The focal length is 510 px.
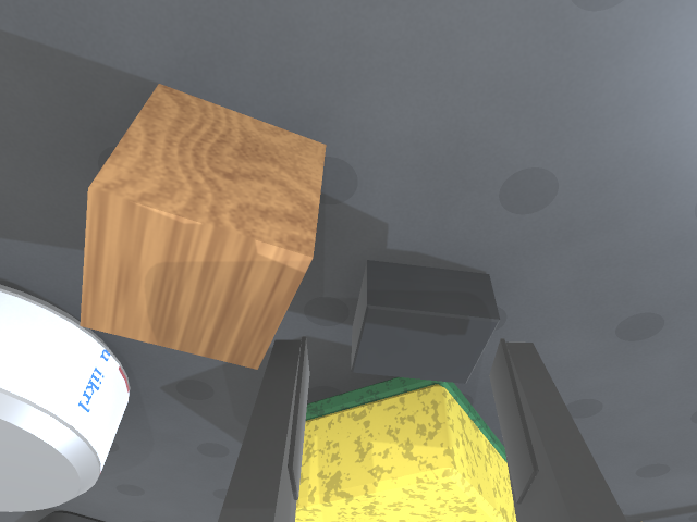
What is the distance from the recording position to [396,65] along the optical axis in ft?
0.32

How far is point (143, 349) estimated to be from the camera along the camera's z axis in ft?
0.54

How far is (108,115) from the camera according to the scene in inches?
4.19

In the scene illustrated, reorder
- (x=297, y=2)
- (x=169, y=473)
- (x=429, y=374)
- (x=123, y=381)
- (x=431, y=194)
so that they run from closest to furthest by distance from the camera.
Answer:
(x=297, y=2) → (x=431, y=194) → (x=429, y=374) → (x=123, y=381) → (x=169, y=473)

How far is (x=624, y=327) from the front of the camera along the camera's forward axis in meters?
0.15

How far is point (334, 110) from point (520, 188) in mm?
46

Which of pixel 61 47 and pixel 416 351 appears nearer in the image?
pixel 61 47

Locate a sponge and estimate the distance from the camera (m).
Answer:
(402,458), 0.148 m

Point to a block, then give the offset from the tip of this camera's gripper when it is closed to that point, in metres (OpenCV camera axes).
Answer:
(422, 322), offset (0.006, -0.007, 0.005)

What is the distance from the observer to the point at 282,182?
95mm

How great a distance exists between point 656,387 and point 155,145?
170mm

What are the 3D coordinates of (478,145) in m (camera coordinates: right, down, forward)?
(0.028, -0.025, 0.109)

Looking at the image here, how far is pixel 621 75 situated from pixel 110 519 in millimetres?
301

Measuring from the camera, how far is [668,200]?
11.7 centimetres

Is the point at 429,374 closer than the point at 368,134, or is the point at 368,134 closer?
the point at 368,134

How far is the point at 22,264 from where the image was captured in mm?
138

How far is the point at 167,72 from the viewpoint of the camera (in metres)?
0.10

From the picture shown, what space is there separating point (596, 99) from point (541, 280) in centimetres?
5.1

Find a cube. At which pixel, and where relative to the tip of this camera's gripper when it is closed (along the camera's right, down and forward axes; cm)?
(200, 230), offset (-3.6, -2.7, -3.8)

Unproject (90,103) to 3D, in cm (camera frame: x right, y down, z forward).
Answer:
(-5.3, -3.2, 10.5)
